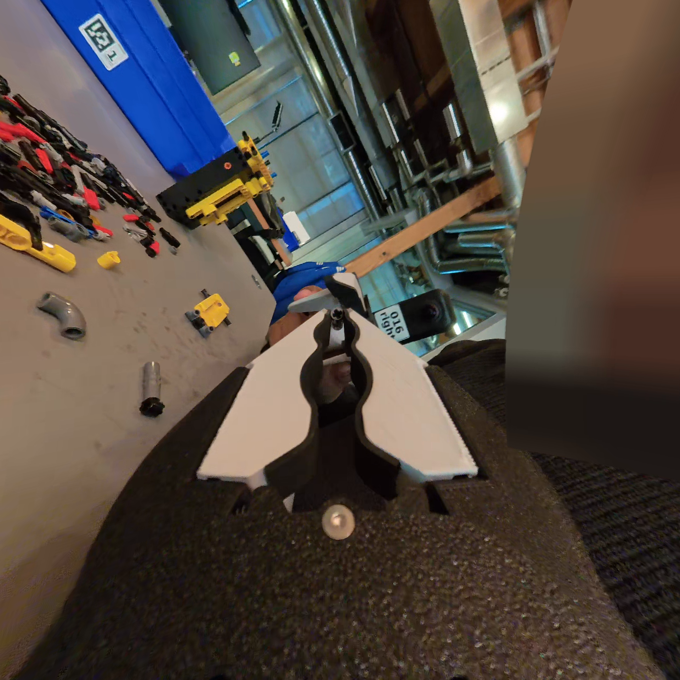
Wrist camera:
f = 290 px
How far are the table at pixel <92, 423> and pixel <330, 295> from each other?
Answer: My estimate is 6.1 inches.
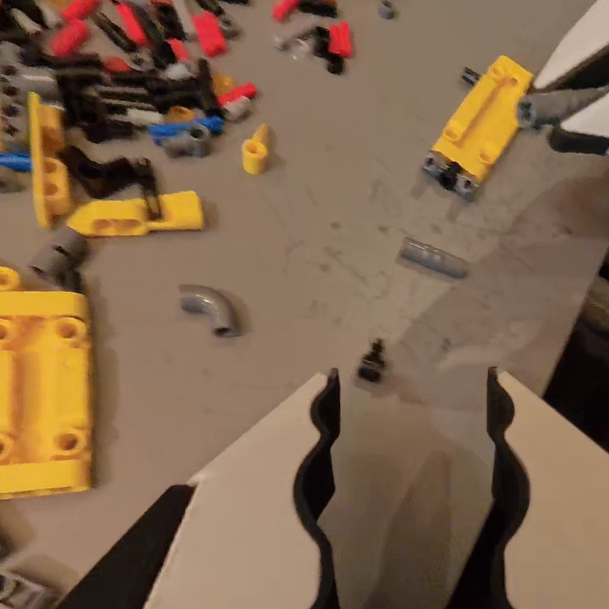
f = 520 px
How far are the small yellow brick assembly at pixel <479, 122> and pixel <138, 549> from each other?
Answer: My estimate is 8.6 inches.
